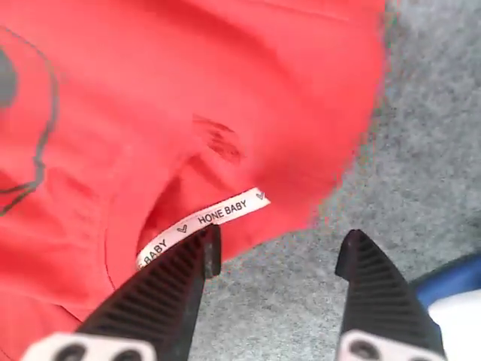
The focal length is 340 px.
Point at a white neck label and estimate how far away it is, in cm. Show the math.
Location: (201, 218)
Endpoints: (138, 255), (263, 193)
Size in the image = √((263 − 138)² + (255 − 193)²) = 140 px
True size ≈ 7.3 cm
Distance = focal length × true size / size in the image = 340 × 7.3 / 140 = 17.7 cm
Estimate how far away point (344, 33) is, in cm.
12.9
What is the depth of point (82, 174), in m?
0.161
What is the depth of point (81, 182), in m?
0.163
